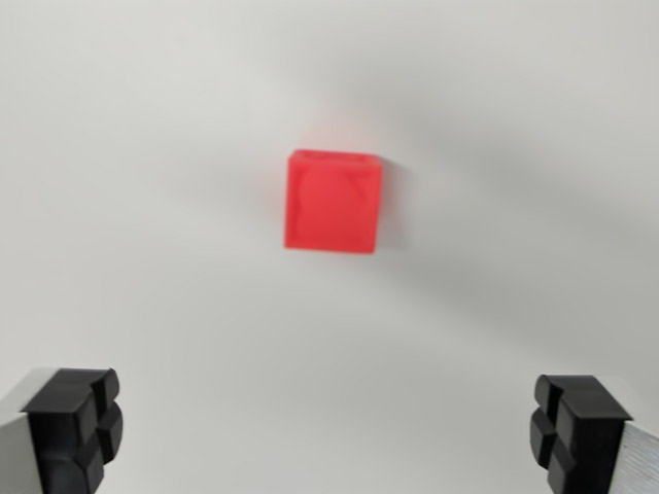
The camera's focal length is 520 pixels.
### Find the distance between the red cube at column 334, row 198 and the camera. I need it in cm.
About 30.0 cm.

